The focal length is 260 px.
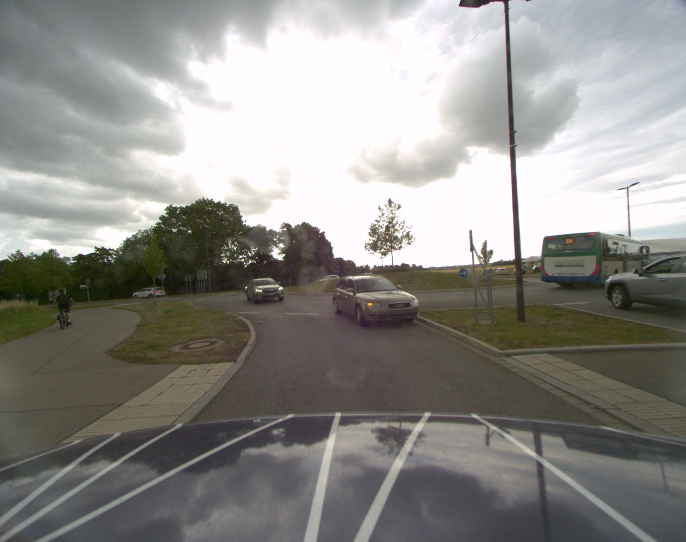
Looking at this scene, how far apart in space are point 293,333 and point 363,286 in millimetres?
3787

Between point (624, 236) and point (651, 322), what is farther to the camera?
point (624, 236)

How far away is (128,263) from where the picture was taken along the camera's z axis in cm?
5184

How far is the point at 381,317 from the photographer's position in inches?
281

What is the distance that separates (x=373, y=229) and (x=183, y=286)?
37299 mm

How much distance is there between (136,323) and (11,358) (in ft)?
15.1

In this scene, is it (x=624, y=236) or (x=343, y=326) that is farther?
(x=624, y=236)

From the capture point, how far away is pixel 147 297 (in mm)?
36034

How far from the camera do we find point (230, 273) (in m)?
44.2

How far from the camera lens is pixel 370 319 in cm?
726

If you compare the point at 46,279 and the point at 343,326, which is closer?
the point at 343,326

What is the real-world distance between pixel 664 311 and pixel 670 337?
7.39ft

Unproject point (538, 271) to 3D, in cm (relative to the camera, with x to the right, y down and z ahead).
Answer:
(1103, 2, 1519)

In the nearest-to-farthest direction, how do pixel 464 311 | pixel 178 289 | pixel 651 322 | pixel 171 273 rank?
1. pixel 651 322
2. pixel 464 311
3. pixel 171 273
4. pixel 178 289

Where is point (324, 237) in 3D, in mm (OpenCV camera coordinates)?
(-4617, -7975, 63233)

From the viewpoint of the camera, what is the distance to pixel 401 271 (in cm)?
2623

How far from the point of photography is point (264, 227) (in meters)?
57.4

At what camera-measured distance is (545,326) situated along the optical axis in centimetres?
675

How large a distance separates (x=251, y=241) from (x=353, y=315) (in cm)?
4807

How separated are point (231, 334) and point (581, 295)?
1505 centimetres

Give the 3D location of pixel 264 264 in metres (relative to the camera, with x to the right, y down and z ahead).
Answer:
(-14.92, -1.19, 49.38)

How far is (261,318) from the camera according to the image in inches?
424

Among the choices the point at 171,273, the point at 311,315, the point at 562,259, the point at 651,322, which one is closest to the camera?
the point at 651,322
